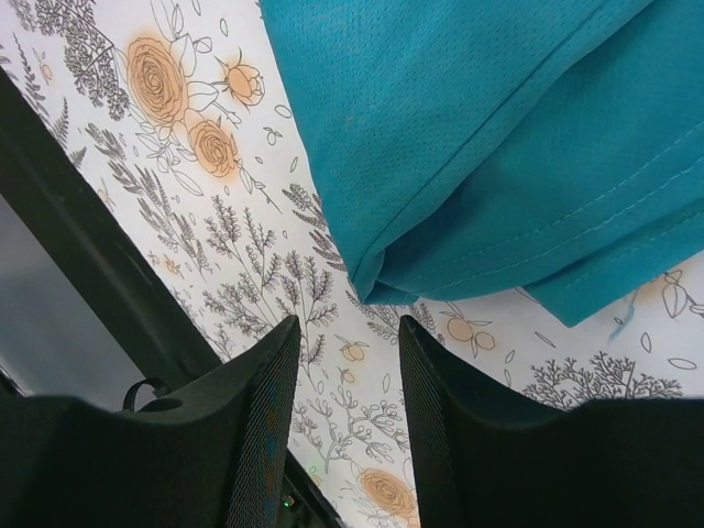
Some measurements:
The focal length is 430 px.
[INFO] the spot at pixel (329, 22) depth estimate: 11.4 centimeters.
[INFO] the spot at pixel (140, 61) distance to camera: 20.1 centimeters.
[INFO] distance from camera to the spot at pixel (343, 131): 12.1 centimeters.
[INFO] the spot at pixel (47, 178) distance from the spot at pixel (329, 22): 27.6 centimeters.
[INFO] the spot at pixel (208, 206) to the spot at pixel (246, 435) dist: 17.2 centimeters.
[INFO] the spot at pixel (208, 206) distance from viewpoint: 22.4 centimeters.
[INFO] depth offset the spot at pixel (47, 178) relative to the spot at pixel (606, 342): 14.8 centimeters.
